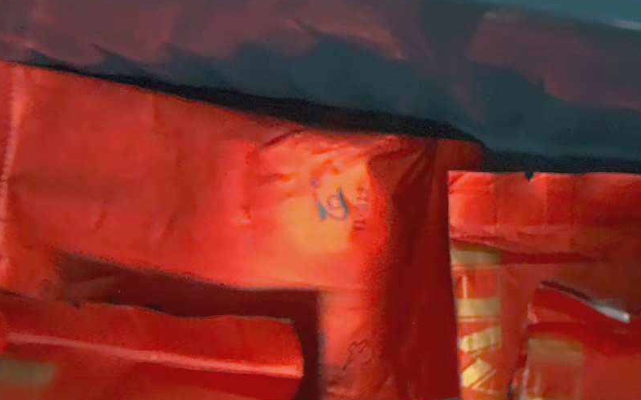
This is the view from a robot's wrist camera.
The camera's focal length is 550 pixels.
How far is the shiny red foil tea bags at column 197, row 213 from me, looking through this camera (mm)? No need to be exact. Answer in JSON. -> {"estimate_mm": 122}
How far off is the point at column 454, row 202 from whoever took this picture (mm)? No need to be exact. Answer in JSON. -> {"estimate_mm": 104}
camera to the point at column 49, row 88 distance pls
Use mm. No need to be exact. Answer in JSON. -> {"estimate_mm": 133}
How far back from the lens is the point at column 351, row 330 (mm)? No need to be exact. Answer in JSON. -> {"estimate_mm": 114}
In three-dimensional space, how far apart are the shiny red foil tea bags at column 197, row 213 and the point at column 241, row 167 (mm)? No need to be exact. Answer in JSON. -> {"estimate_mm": 12}
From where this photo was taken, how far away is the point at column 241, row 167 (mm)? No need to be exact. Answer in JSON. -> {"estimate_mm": 118}
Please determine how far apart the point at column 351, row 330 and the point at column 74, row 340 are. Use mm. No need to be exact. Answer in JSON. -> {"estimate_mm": 52}
